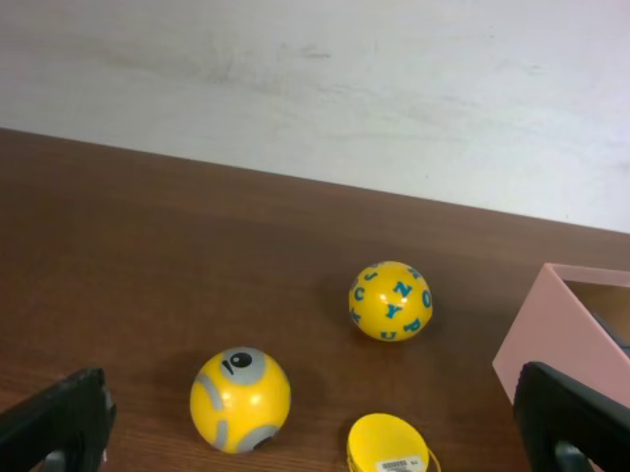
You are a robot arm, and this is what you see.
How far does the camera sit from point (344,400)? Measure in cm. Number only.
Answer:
29.6
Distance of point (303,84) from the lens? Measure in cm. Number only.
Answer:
55.4
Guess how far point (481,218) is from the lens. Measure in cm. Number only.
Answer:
59.6
